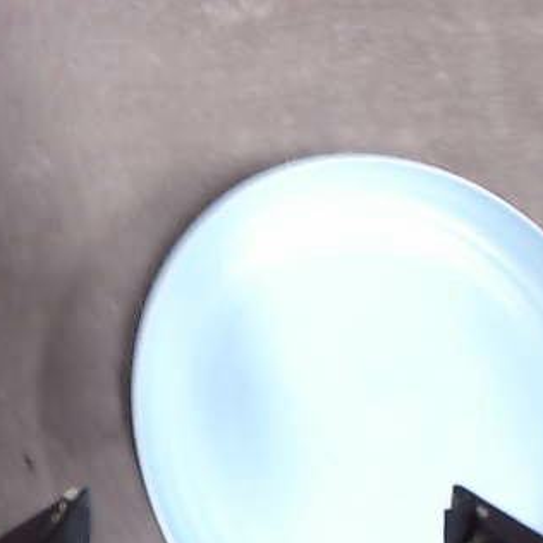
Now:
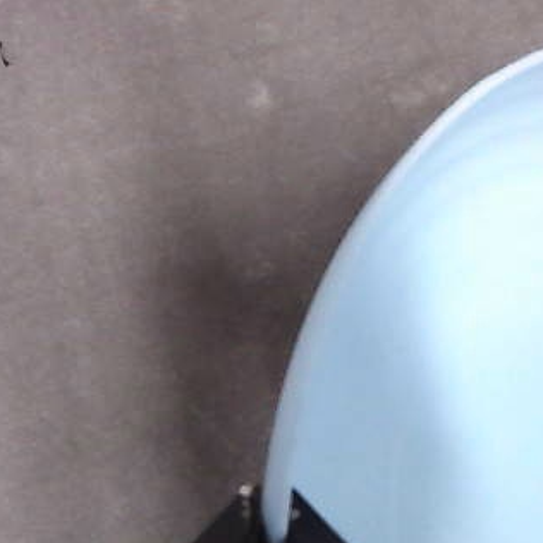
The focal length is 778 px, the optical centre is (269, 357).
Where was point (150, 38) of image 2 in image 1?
out of view
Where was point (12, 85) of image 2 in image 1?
out of view
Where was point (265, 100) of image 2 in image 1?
out of view
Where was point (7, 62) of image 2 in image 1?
out of view
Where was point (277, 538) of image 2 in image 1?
on the gripper
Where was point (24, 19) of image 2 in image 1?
out of view
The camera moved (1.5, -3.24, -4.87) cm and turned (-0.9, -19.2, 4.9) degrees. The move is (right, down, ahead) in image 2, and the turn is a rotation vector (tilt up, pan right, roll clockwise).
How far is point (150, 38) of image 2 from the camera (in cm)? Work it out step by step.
In image 1: out of view, so can't triangulate
Depth by eye ≈ 39.8 cm
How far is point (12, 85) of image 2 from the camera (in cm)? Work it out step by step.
In image 1: out of view, so can't triangulate
Depth by eye ≈ 39.4 cm
